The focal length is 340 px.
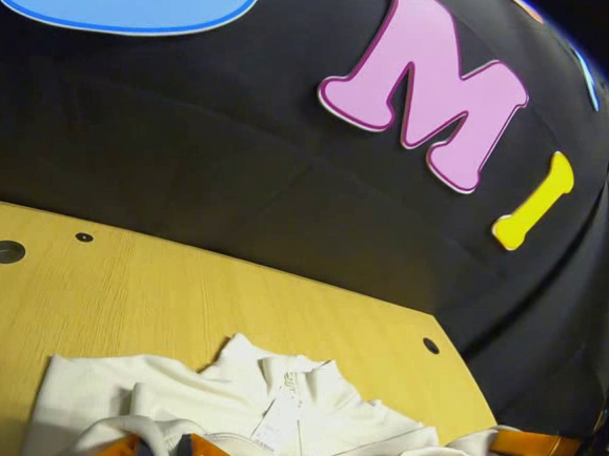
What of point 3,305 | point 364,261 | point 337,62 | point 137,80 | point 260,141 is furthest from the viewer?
point 364,261

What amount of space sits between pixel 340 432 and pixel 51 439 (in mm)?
314

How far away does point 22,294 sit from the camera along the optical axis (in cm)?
27.0

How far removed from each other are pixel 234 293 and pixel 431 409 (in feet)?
1.369

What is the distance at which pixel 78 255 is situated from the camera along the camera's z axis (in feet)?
1.250

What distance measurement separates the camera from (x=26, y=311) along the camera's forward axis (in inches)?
10.05

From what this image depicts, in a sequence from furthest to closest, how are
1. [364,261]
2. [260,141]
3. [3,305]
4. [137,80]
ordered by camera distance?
[364,261] > [260,141] > [137,80] > [3,305]

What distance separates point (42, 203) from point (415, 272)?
70.9cm

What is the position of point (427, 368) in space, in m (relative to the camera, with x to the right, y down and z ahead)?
(0.272, 0.285, 0.596)

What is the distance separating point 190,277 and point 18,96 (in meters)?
0.379

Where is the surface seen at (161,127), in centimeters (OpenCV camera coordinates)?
(-16.0, -14.5, 37.0)

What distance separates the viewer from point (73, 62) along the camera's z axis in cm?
27.1

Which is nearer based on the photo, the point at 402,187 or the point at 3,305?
the point at 3,305

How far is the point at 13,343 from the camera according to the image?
212mm

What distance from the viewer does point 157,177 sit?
423 millimetres

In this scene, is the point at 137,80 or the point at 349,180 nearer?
the point at 137,80

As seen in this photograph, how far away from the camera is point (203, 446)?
0.330 ft

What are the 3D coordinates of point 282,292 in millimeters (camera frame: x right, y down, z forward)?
(-36, 122, 560)

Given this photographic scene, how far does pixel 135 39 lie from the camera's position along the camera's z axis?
0.279 meters

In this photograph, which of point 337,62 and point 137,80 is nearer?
point 137,80

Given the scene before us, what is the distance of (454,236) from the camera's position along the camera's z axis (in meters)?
0.633

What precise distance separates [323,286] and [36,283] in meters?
0.505

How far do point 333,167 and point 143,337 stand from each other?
13.88 inches
